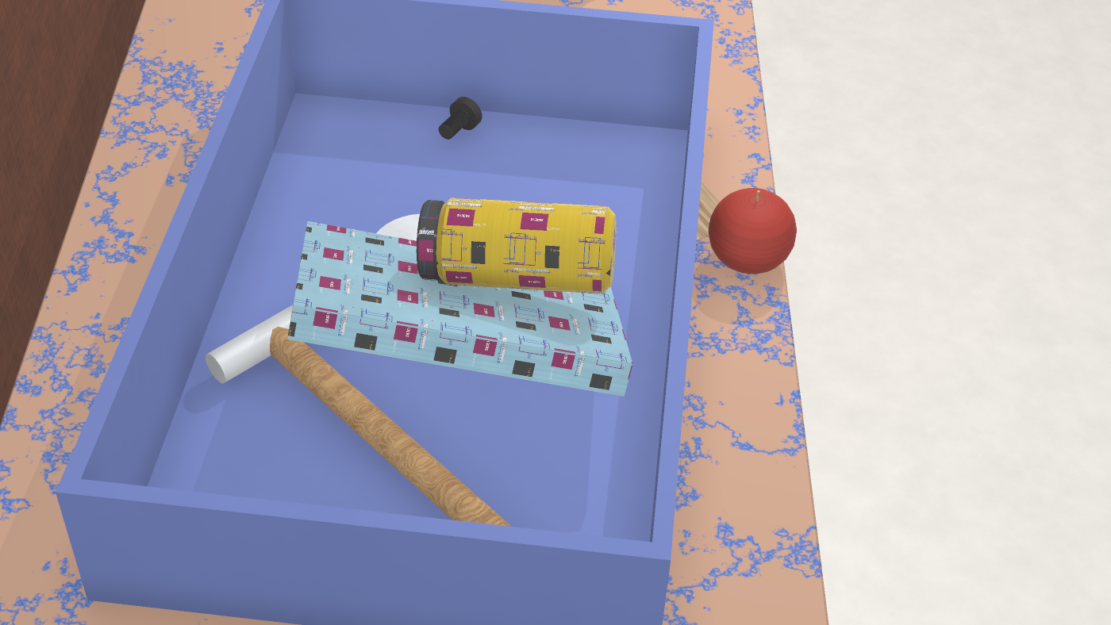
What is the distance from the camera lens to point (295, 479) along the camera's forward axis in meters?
1.219

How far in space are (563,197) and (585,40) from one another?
145mm

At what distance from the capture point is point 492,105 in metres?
1.537

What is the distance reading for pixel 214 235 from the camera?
1.323m

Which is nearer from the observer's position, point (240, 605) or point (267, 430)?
point (240, 605)

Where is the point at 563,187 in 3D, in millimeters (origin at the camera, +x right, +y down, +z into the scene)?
(7, -112, 1466)

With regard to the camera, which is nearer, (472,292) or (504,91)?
(472,292)

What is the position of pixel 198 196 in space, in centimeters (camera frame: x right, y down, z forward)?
(-27.7, -9.0, 126.7)

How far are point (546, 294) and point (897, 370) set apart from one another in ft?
3.853

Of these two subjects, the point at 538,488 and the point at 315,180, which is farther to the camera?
the point at 315,180

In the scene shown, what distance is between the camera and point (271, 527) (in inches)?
41.59

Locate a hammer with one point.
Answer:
(351, 413)

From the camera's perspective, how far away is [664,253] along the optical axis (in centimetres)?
140.8

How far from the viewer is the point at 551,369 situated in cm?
119.1

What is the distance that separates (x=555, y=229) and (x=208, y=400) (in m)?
0.308

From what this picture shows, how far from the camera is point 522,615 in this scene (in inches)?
43.05

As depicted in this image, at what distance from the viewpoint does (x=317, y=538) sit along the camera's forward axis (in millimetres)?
1059

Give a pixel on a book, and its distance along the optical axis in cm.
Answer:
(451, 320), 119.3 cm

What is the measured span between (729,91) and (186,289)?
589 mm
